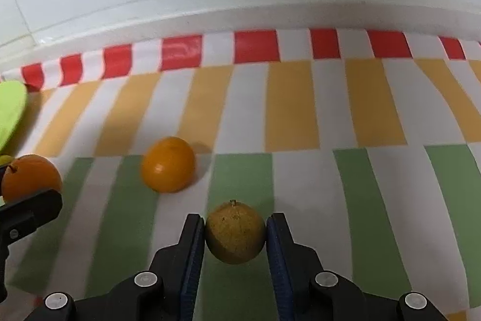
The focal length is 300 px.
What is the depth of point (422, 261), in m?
0.129
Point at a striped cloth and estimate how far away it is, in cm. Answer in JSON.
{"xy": [405, 156], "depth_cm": 17.7}
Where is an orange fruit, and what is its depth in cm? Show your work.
Pixel: (169, 160)
Edge pixels: (168, 137), (168, 192)
Apparent size = 192 - 137 = 55 px
Real size ~ 3.3 cm
Depth = focal length * real size / apparent size = 300 * 3.3 / 55 = 18.0 cm
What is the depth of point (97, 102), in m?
0.268
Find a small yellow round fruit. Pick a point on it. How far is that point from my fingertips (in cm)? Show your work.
Where the fingertips would meet: at (237, 224), depth ~ 12.9 cm
Small yellow round fruit: at (234, 225), depth ~ 10.4 cm
Ahead = object depth - fingertip depth = 10.4 - 12.9 = -2.5 cm
Right of the fingertips ~ -0.1 cm
Down from the fingertips ~ -0.7 cm
Total distance = sqrt(ahead**2 + right**2 + down**2) = sqrt((-2.5)**2 + (-0.1)**2 + (-0.7)**2) = 2.6 cm
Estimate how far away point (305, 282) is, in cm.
7.4
